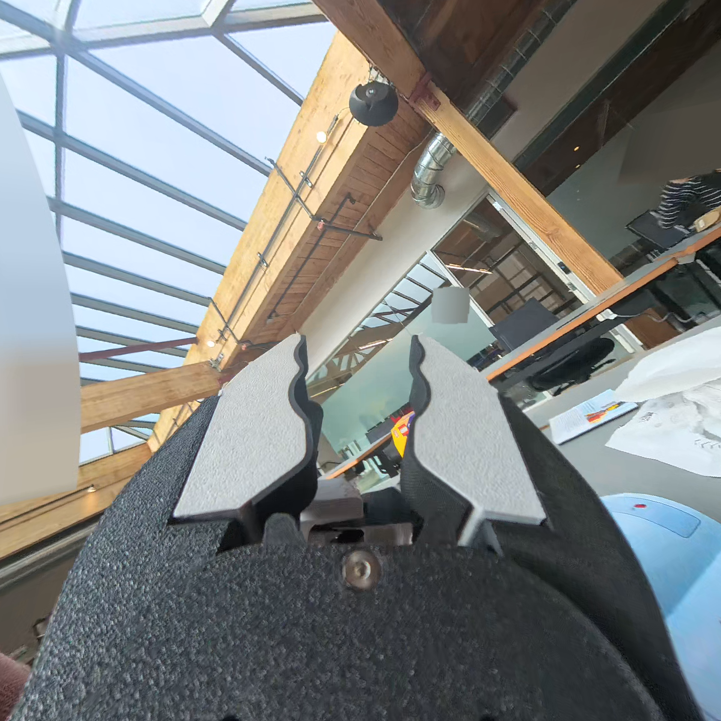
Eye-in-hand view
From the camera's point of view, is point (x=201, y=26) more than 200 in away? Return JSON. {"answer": false}
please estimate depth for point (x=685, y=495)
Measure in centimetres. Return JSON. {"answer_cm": 21.5}
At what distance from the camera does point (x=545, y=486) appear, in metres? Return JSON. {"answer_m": 0.067}
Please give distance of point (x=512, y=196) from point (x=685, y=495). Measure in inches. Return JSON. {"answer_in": 103.2}
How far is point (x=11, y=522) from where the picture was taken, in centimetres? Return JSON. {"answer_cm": 491.3}
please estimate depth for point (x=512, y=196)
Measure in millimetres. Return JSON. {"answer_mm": 2279}
